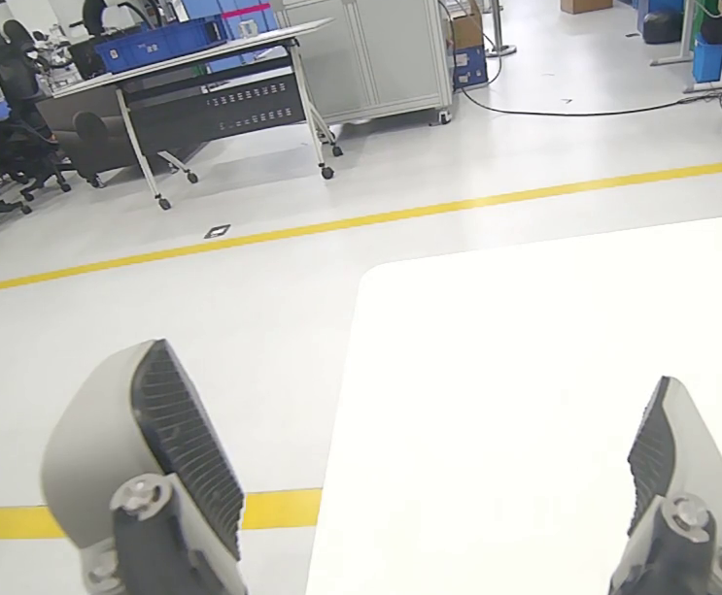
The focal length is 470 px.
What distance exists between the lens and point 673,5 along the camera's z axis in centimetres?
363.6

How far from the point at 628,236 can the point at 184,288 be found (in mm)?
2179

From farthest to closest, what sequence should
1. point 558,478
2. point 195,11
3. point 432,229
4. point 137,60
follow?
point 195,11
point 137,60
point 432,229
point 558,478

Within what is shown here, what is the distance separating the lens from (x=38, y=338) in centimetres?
235.6

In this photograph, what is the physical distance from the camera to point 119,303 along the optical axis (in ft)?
7.910

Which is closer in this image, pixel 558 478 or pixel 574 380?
pixel 558 478

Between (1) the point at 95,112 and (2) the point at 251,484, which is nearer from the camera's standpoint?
(2) the point at 251,484

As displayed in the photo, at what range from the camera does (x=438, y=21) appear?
119.11 inches

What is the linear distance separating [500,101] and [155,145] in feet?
7.611

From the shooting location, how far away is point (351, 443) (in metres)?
0.357

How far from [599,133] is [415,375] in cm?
264.9

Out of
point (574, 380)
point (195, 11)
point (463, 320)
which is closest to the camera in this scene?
point (574, 380)

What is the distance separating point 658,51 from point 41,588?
456.6cm

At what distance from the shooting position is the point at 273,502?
1226 mm

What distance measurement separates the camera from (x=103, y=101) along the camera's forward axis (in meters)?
3.804

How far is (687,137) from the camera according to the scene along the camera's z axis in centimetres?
222.0

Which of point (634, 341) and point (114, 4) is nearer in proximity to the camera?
point (634, 341)

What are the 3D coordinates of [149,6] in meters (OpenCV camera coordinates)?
(-1.554, -2.143, 3.859)

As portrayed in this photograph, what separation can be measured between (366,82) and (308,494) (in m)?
2.851

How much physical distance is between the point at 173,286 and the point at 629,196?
2139mm

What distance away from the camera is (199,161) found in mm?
3911

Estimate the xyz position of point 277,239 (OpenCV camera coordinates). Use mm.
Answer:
(-413, -287, 2488)

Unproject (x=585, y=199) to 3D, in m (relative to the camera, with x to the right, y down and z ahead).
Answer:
(0.994, -0.445, 2.007)
